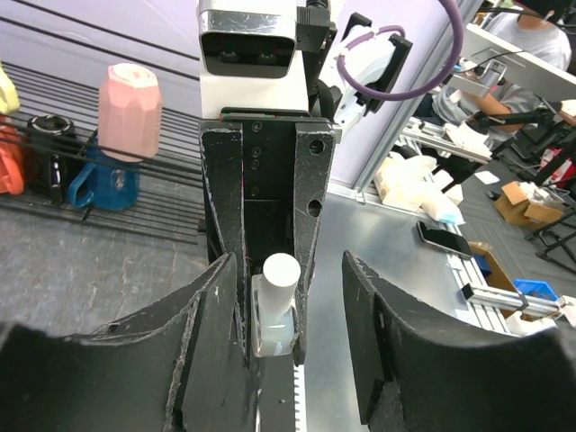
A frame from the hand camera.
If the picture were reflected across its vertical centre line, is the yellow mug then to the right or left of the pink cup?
right

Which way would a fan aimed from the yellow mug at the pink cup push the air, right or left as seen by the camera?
right

